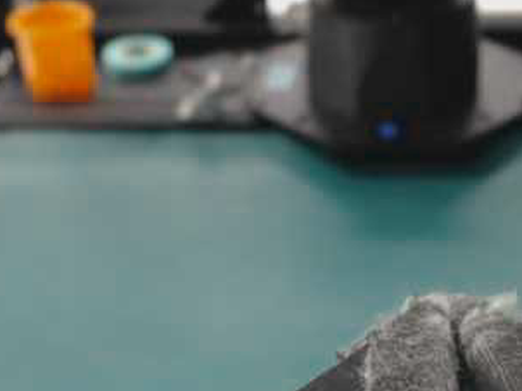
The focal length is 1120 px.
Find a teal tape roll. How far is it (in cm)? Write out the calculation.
Location: (137, 56)
Opposite edges: (102, 57), (173, 57)
Apparent span = 173 − 102 = 71 px
Physical span ≈ 5.6 cm
Distance from the camera = focal length × physical span / apparent span = 1120 × 5.6 / 71 = 88.3 cm
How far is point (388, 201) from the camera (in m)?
0.74
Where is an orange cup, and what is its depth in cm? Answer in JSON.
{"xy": [50, 47], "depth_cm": 82.5}
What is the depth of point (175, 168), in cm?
77.1
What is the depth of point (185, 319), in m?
0.63
